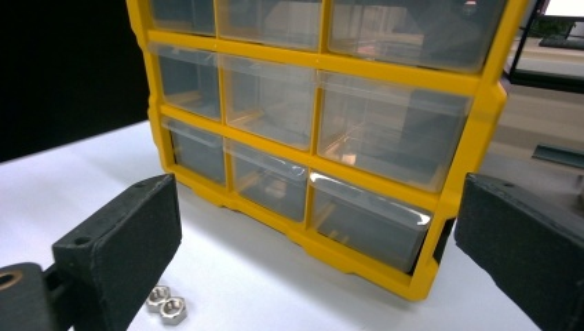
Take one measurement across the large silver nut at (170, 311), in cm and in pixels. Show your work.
Actual size ≈ 2.3 cm
Edges: (160, 311), (186, 311)
Apparent size = 186 − 160 = 26 px
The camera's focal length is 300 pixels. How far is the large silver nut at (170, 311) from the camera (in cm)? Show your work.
Depth = focal length × actual size ÷ apparent size = 300 × 2.3 ÷ 26 = 26.5 cm
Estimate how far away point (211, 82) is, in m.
0.339
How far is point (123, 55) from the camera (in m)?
1.375
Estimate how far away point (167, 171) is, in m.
0.452
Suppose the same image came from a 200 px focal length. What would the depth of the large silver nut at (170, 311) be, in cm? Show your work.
Depth = focal length × actual size ÷ apparent size = 200 × 2.3 ÷ 26 = 17.7 cm
